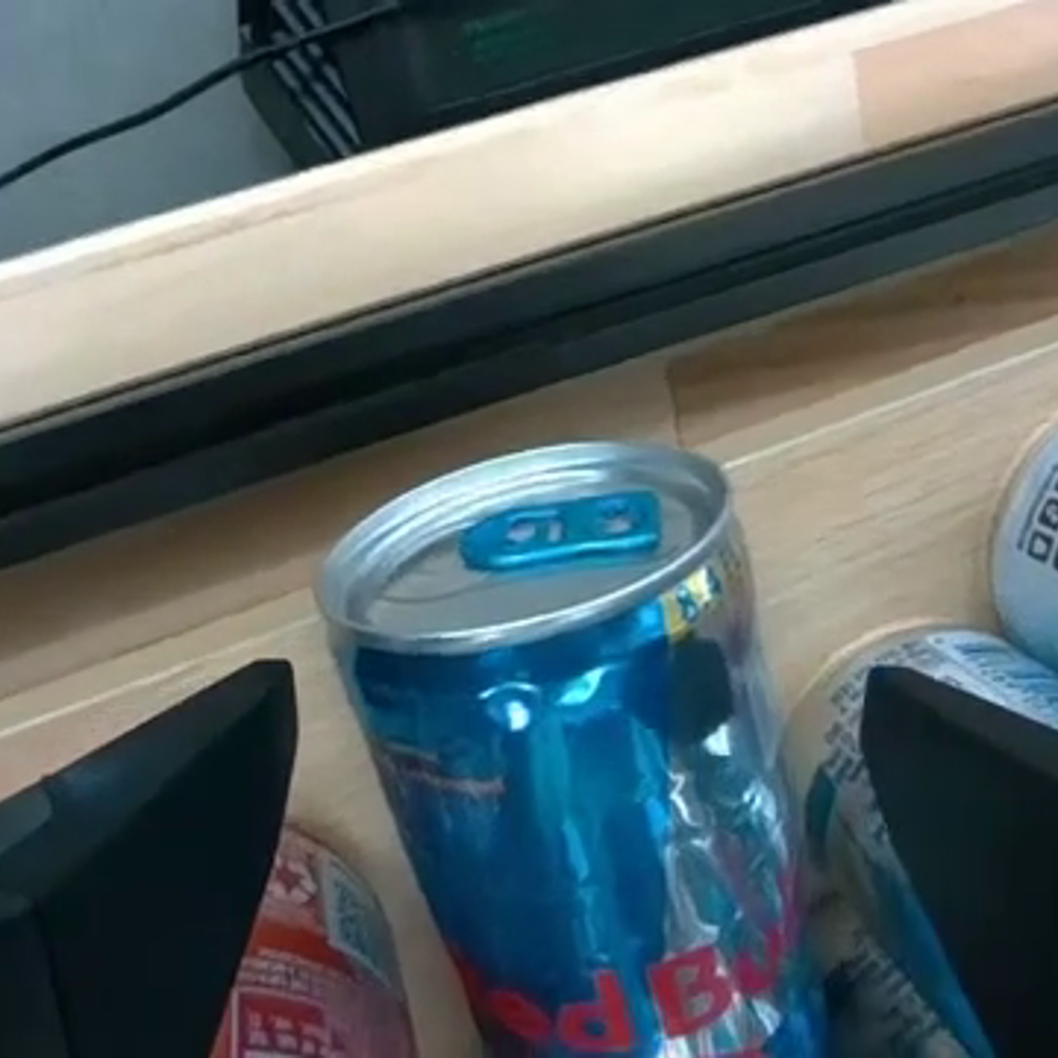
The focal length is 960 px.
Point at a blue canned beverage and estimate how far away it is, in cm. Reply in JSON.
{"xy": [536, 598], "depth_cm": 10.0}
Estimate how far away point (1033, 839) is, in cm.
7.8
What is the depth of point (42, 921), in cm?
5.7
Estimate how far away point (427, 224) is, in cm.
16.3
